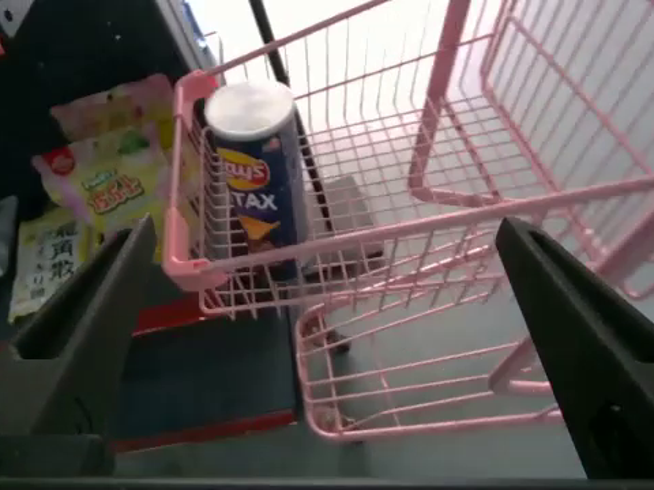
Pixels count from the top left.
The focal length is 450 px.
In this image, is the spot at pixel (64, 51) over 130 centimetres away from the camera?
No
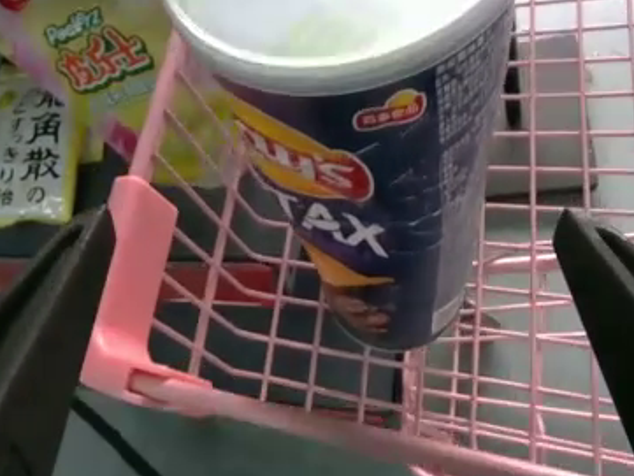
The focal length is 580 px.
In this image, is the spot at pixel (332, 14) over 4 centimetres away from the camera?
Yes
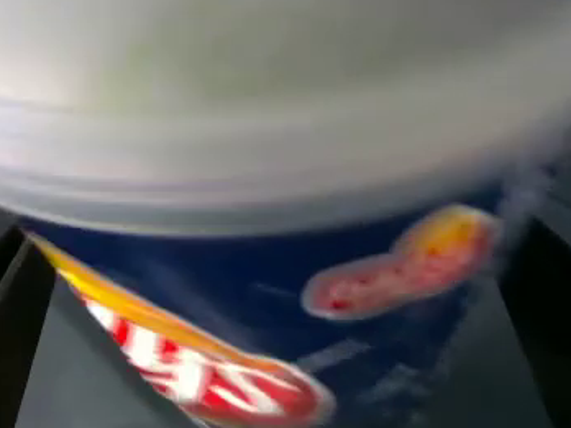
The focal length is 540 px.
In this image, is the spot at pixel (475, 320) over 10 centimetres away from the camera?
Yes
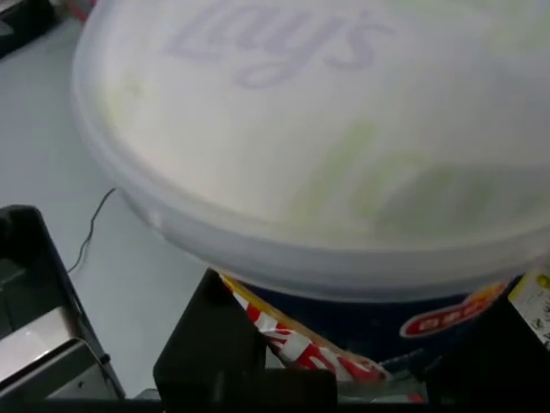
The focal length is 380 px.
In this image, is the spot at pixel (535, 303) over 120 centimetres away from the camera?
No
